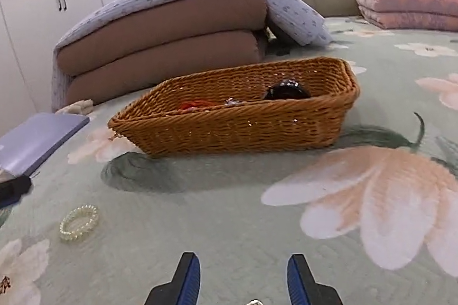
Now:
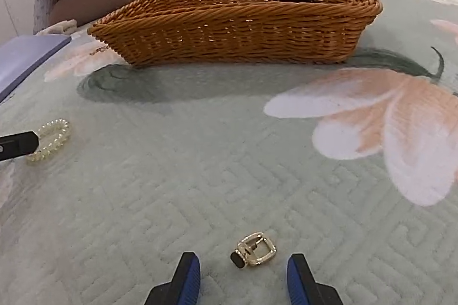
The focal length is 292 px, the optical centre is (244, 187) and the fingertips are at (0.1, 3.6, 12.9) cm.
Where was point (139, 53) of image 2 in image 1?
[154, 145]
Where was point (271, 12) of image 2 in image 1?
[263, 111]
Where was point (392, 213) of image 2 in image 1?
[366, 279]
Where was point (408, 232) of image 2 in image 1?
[378, 293]
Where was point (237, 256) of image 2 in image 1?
out of view
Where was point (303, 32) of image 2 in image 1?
[292, 124]
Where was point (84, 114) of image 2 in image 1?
[109, 200]
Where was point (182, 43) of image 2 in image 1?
[191, 137]
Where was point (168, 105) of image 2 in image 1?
[182, 195]
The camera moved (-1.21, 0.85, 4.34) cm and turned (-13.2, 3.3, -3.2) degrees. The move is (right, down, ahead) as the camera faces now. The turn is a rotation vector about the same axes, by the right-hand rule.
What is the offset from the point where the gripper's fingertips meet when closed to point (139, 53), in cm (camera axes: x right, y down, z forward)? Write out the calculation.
Match in image 1: (154, 145)
Lens distortion: too large to triangulate
Depth by eye ≈ 27.0 cm
Right of the camera ≈ -11.1 cm
Down from the camera ≈ -14.1 cm
Offset = (right, down, depth) − fingertips = (-11.1, -14.1, 27.0) − (0.1, 3.6, 12.9) = (-11.2, -17.7, 14.1) cm
Between the fingers? no
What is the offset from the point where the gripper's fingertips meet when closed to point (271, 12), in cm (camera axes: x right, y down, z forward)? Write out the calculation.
Match in image 1: (263, 111)
Lens distortion: too large to triangulate
Depth by eye ≈ 19.5 cm
Right of the camera ≈ 2.1 cm
Down from the camera ≈ -13.5 cm
Offset = (right, down, depth) − fingertips = (2.1, -13.5, 19.5) − (0.1, 3.6, 12.9) = (2.0, -17.1, 6.6) cm
Between the fingers? no
